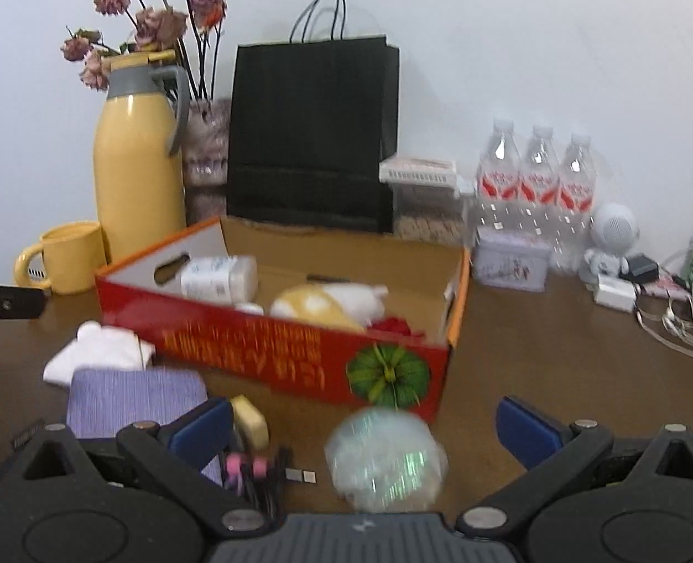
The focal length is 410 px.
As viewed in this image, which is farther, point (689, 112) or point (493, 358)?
point (689, 112)

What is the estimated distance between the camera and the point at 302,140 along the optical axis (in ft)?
1.880

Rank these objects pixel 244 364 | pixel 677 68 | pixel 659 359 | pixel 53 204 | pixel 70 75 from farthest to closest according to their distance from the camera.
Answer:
pixel 53 204 > pixel 70 75 > pixel 677 68 > pixel 659 359 > pixel 244 364

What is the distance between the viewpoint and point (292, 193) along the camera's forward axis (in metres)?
0.603

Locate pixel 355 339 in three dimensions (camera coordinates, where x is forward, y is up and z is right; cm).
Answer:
(26.9, -3.8, 0.6)

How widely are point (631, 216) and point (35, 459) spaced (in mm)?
677

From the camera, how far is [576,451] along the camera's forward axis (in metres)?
0.071

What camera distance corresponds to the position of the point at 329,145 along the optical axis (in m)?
0.560

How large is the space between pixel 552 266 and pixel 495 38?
0.372 meters

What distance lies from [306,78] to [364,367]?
445 millimetres

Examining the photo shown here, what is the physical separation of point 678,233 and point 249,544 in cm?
76.1

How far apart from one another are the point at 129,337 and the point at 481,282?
431mm

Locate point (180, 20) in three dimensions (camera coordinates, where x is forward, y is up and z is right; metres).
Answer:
(0.485, 0.386, -0.249)

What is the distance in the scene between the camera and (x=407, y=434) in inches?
7.86

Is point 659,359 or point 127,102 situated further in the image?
point 127,102

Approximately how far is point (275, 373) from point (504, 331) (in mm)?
248

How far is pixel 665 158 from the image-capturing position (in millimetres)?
500

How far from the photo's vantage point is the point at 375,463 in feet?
0.614

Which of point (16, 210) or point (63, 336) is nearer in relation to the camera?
point (63, 336)

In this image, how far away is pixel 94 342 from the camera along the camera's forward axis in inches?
12.74

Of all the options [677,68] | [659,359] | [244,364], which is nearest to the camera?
[244,364]

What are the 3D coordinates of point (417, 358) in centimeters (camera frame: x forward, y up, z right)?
(26.0, -5.0, 4.6)

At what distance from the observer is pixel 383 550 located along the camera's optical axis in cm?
4.7
